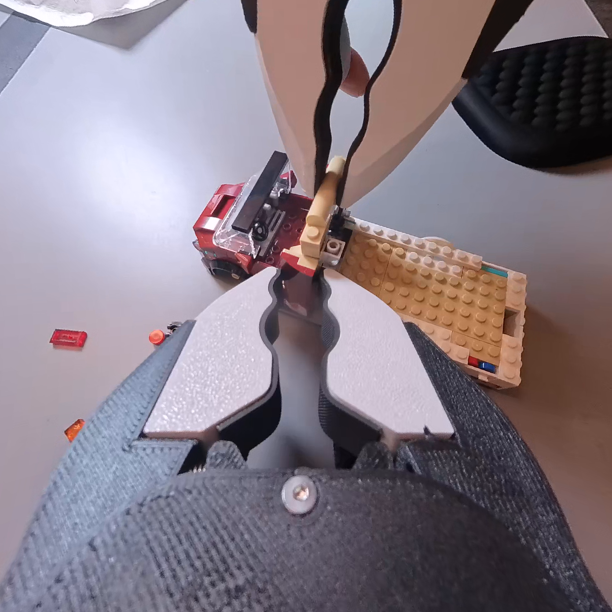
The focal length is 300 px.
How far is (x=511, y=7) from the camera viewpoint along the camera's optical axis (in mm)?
70

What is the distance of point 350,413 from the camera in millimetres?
69

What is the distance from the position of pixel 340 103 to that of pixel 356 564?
295 mm

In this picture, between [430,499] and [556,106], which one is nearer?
[430,499]

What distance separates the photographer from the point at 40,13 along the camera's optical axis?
278 mm

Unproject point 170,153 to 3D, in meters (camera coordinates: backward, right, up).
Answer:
(-0.219, -0.104, 0.117)

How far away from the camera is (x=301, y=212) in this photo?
160 mm

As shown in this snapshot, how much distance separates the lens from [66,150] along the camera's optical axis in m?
0.216

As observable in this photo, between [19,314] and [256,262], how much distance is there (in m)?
0.144

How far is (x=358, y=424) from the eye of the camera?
0.224ft

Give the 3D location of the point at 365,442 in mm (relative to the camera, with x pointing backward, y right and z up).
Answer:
(-69, 14, -31)

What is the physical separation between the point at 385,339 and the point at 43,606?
0.268ft

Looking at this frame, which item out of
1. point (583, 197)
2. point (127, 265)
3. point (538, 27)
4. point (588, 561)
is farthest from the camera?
point (538, 27)

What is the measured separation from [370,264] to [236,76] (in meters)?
0.229

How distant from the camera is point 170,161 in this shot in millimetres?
215

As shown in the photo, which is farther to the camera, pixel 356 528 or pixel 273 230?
pixel 273 230

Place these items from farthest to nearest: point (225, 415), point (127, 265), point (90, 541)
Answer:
point (127, 265), point (225, 415), point (90, 541)

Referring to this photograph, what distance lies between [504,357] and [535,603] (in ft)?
0.418

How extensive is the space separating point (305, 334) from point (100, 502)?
12.3 cm

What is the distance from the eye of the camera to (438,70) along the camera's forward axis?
0.081m

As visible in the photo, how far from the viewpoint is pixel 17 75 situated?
0.247 meters

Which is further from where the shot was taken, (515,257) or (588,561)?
(515,257)

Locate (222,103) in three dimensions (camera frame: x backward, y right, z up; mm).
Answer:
(-243, -71, 172)
